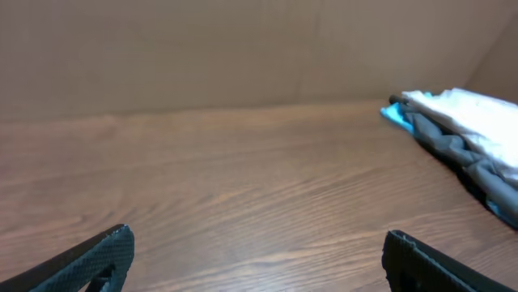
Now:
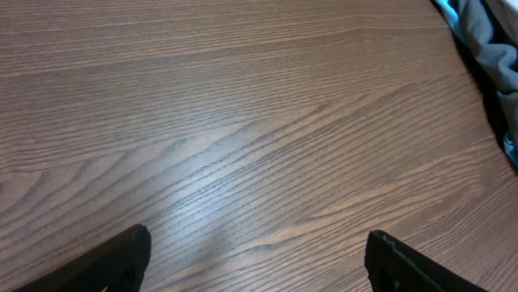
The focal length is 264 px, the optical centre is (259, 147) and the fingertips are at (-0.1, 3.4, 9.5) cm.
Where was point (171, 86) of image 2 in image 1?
[207, 170]
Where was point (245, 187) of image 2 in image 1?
[250, 224]
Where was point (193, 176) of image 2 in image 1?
[216, 215]
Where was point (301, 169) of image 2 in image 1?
[292, 216]
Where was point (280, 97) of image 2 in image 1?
[276, 175]
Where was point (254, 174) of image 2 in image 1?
[256, 217]
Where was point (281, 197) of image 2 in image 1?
[277, 232]
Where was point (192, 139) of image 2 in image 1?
[217, 195]
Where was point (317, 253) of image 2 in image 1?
[308, 274]
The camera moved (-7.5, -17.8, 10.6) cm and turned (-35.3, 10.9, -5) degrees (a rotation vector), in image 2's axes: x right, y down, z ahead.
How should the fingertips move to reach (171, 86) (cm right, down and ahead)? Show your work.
In image 1: (207, 170)
Lens distortion: small
Without the rotation = (207, 170) rotated by (35.3, -10.9, 5) degrees = (143, -21)
Parallax in y = -21 - 86 = -107 px
Pixels from centre = -21 - 147 = -168 px
Depth = (focal length * move down - pixels from centre * move ahead) / parallax = (264 * (-17.8) - (-168) * 10.6) / (-107) = (-4699.2 - (-1780.8)) / (-107) = -2918.4 / (-107) = 27.3 cm
Right of the camera = (x - centre x) * depth / focal length = (171 - 259) * 27.3 / 264 = -9.1 cm
Down from the camera = (y - centre y) * depth / focal length = (86 - 147) * 27.3 / 264 = -6.3 cm
From the fingertips = (right, down, depth) - fingertips = (-9.1, -6.3, 27.3) - (-0.1, 3.4, 9.5) = (-9.0, -9.7, 17.8) cm
Between the fingers? no
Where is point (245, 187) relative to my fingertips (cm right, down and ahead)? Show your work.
In image 1: (250, 224)
Lens distortion: small
Without the rotation = (250, 224) rotated by (35.3, -10.9, 5) degrees = (197, 52)
Parallax in y = 52 - 187 = -135 px
Pixels from centre = 52 - 147 = -95 px
Depth = (focal length * move down - pixels from centre * move ahead) / parallax = (264 * (-17.8) - (-95) * 10.6) / (-135) = (-4699.2 - (-1007)) / (-135) = -3692.2 / (-135) = 27.3 cm
Right of the camera = (x - centre x) * depth / focal length = (245 - 259) * 27.3 / 264 = -1.4 cm
Down from the camera = (y - centre y) * depth / focal length = (187 - 147) * 27.3 / 264 = 4.1 cm
From the fingertips = (right, down, depth) - fingertips = (-1.4, 4.1, 27.3) - (-0.1, 3.4, 9.5) = (-1.3, 0.7, 17.8) cm
Between the fingers? no
